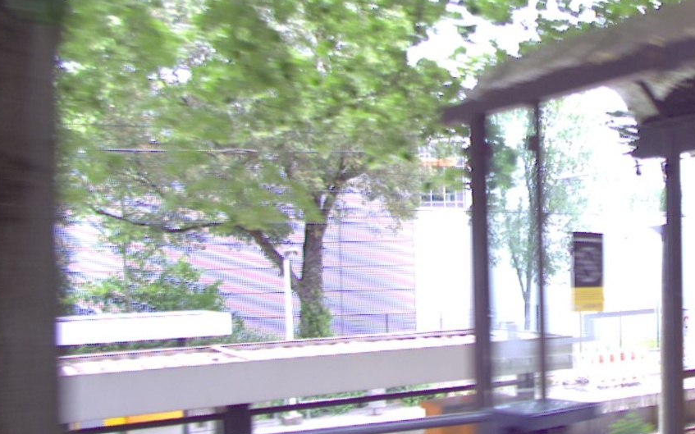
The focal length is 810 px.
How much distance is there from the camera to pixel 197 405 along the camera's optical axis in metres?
8.18

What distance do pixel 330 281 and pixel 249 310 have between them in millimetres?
3785

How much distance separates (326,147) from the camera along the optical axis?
858 centimetres

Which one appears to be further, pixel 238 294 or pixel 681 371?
pixel 238 294

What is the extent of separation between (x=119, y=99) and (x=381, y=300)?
3035 centimetres

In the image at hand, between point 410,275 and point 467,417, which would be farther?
point 410,275

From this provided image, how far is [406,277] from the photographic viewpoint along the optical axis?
122 feet

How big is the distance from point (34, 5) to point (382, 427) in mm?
8059

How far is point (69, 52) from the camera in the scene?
11.6 ft

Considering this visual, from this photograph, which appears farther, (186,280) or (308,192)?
(186,280)

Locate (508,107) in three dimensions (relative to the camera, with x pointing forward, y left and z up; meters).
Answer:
(3.66, -0.72, 0.47)

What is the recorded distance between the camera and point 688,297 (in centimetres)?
469

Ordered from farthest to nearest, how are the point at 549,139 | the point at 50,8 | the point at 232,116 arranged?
the point at 232,116 → the point at 549,139 → the point at 50,8

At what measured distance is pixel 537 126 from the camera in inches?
141

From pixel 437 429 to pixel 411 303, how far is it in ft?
91.4

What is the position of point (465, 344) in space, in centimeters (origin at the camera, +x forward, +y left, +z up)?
(928, -136, -141)

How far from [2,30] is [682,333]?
3.66 meters

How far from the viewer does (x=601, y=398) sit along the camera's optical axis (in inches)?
801

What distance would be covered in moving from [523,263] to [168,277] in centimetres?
1417

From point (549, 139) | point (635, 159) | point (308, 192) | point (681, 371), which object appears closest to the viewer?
point (549, 139)

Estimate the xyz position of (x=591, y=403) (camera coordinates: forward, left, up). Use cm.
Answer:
(2013, -627, -461)

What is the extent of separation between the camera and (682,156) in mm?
4598

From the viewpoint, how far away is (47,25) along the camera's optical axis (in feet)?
7.85
